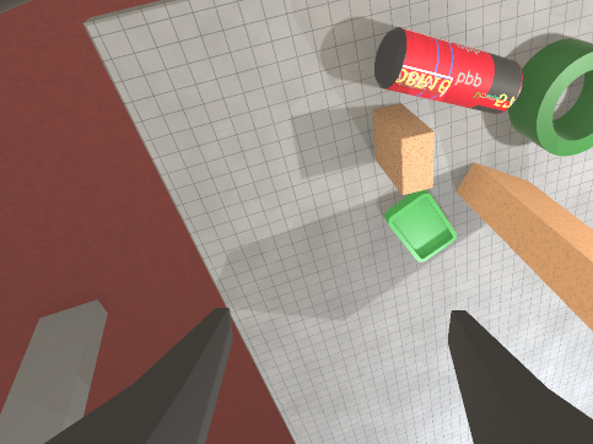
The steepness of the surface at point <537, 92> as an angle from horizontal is 90 deg.
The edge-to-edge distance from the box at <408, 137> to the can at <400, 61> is 0.6 inches.
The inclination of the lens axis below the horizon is 54 deg.
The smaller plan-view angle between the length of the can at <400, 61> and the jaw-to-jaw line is 17 deg.
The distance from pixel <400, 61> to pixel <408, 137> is 2.5 inches.
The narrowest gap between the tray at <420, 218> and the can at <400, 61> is 4.2 inches.
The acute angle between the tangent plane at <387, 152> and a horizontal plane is 90 deg.
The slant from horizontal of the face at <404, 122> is 90 deg.
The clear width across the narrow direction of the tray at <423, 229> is 1.9 inches.
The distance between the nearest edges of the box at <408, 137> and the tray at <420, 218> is 2.1 inches.
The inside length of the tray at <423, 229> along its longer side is 3.3 inches.
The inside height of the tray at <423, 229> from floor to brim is 0.3 inches.
